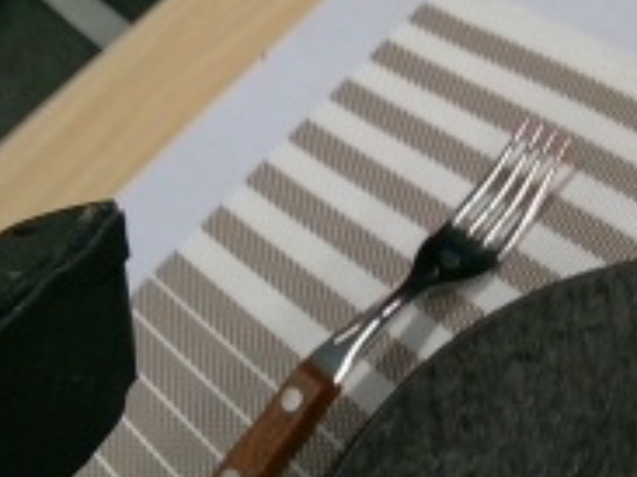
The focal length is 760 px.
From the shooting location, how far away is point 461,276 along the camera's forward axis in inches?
8.92

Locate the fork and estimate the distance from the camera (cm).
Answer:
[450,255], 23.2 cm

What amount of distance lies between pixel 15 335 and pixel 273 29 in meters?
0.268

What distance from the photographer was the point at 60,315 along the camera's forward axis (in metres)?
0.082

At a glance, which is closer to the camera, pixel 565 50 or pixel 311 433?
pixel 311 433

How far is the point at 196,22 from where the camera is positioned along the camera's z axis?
1.175 ft

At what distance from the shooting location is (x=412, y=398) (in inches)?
7.60

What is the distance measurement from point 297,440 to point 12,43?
144.2 cm

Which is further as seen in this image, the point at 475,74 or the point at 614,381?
the point at 475,74

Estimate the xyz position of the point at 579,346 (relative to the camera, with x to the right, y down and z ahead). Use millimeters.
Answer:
(68, 28, 189)

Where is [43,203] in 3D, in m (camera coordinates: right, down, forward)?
(-0.113, -0.015, 0.336)

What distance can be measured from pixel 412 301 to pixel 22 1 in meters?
1.506

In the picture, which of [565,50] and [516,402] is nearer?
[516,402]

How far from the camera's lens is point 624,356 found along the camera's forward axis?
0.606ft

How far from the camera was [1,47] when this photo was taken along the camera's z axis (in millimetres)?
1480

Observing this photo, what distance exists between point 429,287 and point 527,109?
0.243 feet

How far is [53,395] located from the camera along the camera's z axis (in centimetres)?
8.1

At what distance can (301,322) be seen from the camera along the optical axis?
242 mm
